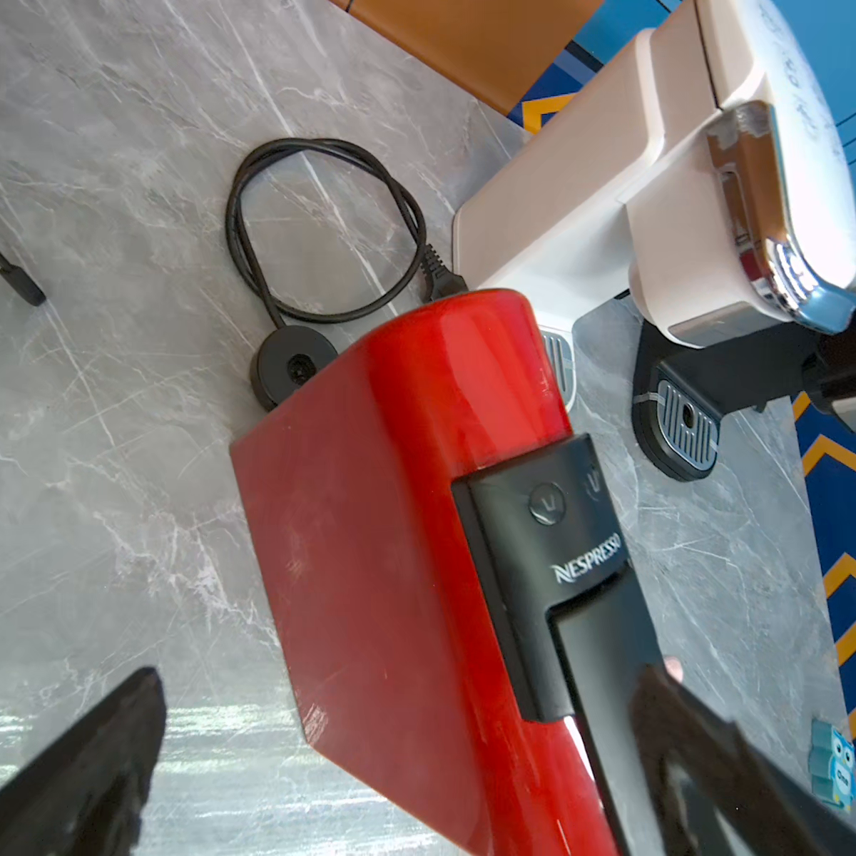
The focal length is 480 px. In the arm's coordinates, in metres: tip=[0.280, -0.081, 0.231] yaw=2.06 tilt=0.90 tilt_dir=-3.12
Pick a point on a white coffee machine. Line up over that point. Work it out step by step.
White coffee machine: pixel (680, 191)
Spot straight below the gripper: (213, 621)
Offset right in the picture ≈ 0.194 m
Offset up in the picture ≈ 0.216 m
Picture right, in the arm's axes = (cos(yaw), sin(yaw)) = (cos(2.06), sin(2.06)) = (-0.470, 0.883)
Picture up, in the arm's axes = (-sin(yaw), cos(yaw)) = (-0.883, -0.470)
Move = offset right × picture right + offset up × picture up = 0.194 × (-0.470, 0.883) + 0.216 × (-0.883, -0.470) = (-0.282, 0.070) m
New position = tip + move = (0.280, -0.081) + (-0.282, 0.070) = (-0.002, -0.011) m
Length of the move = √((-0.282)² + 0.070²) = 0.291 m
Lined up before moving (within 0.02 m)? 0.291 ≥ 0.02, so no
